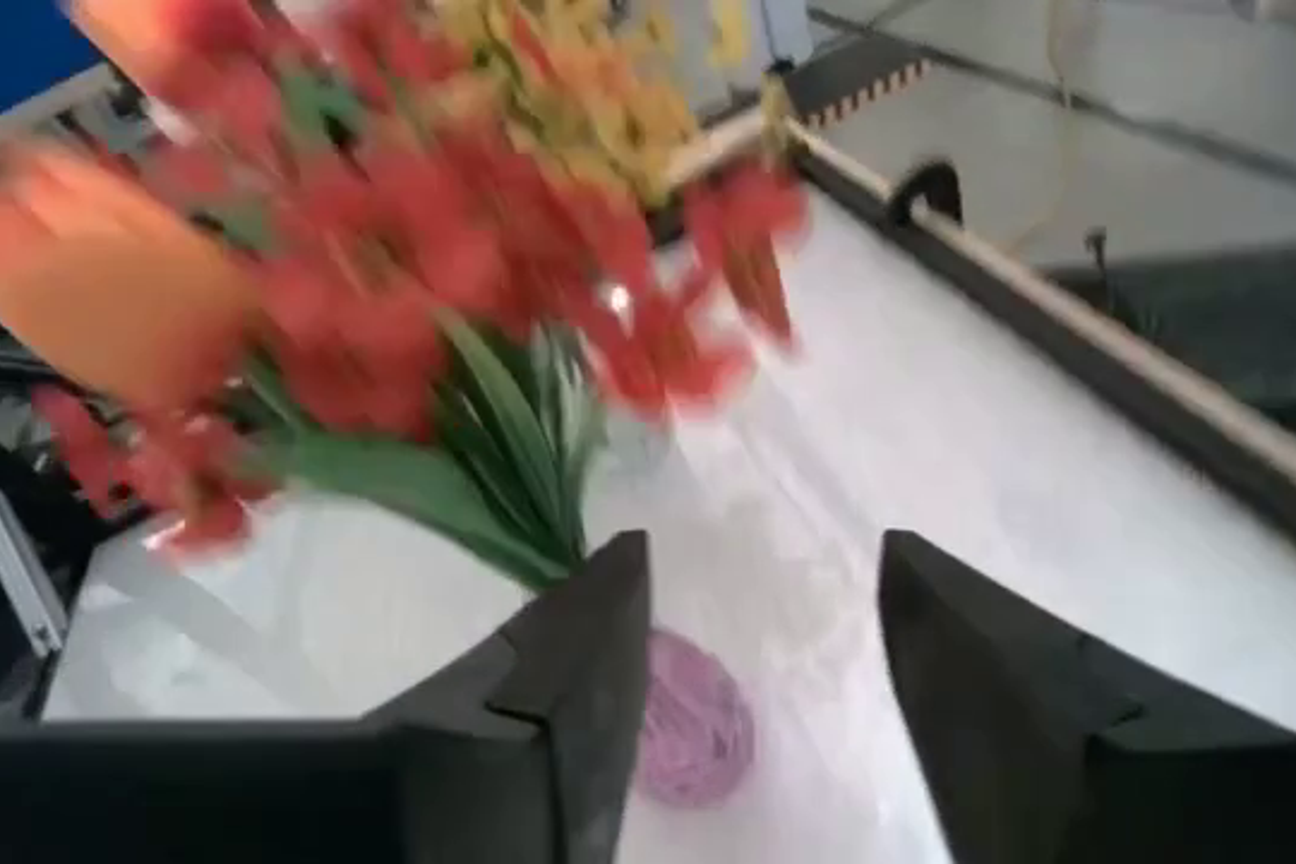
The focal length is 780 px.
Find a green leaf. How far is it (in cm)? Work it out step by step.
Pixel: (399, 476)
Opposite edges: (408, 516), (436, 453)
Apparent size = sqrt((436 - 408)**2 + (516 - 453)**2) = 69 px
Physical size ~ 1.6 cm
Depth = focal length * physical size / apparent size = 780 * 1.6 / 69 = 18.1 cm
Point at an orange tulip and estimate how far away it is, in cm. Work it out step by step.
Pixel: (99, 277)
Opposite edges: (37, 351), (148, 198)
Apparent size = sqrt((148 - 37)**2 + (351 - 198)**2) = 189 px
Physical size ~ 3.2 cm
Depth = focal length * physical size / apparent size = 780 * 3.2 / 189 = 13.2 cm
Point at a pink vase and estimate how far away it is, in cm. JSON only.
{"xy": [697, 728], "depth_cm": 34.3}
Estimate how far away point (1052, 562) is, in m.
0.386
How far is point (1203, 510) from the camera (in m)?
0.378
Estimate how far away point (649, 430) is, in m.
0.553
